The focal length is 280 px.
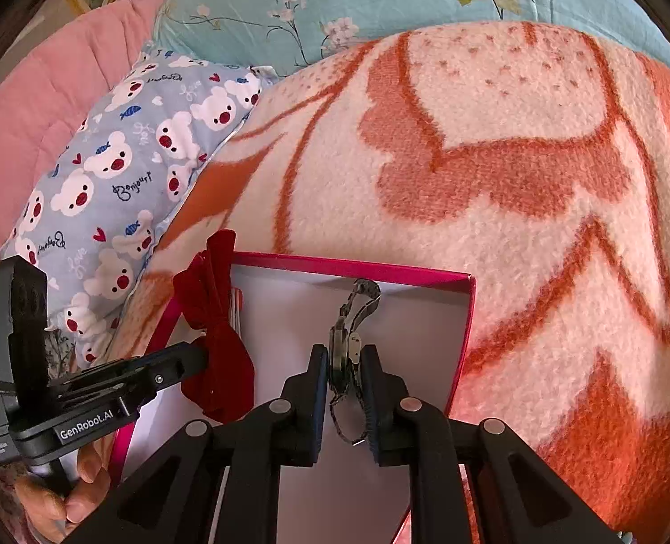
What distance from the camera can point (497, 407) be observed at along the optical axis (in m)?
0.093

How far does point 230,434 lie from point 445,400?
8.1cm

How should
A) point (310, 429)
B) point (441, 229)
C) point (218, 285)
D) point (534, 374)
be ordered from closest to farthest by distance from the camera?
point (310, 429), point (534, 374), point (441, 229), point (218, 285)

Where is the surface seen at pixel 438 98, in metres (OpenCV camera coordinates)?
(0.087, -0.149, 0.191)

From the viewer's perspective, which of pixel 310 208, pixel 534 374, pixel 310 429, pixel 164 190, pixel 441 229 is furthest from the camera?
pixel 164 190

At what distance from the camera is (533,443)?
0.253 ft

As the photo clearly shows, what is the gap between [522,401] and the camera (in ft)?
0.293

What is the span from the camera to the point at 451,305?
4.60 inches

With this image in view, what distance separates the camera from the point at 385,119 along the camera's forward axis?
0.210m

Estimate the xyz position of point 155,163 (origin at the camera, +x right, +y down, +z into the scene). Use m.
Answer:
(-0.236, -0.145, 0.288)

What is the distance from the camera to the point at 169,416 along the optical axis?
165 mm

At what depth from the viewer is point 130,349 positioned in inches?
9.40

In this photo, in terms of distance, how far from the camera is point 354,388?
0.114 m

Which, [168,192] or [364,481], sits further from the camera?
[168,192]

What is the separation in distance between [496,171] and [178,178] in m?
0.378

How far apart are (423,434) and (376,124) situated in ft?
0.748

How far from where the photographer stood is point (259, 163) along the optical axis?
0.938 feet

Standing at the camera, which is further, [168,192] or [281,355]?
[168,192]

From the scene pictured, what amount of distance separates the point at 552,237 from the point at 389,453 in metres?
0.134

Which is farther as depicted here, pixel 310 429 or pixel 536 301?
pixel 536 301

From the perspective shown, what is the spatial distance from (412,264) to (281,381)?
0.098 m

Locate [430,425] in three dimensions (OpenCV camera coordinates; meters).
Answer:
(0.026, 0.043, 0.065)

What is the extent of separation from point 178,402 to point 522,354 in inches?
8.77
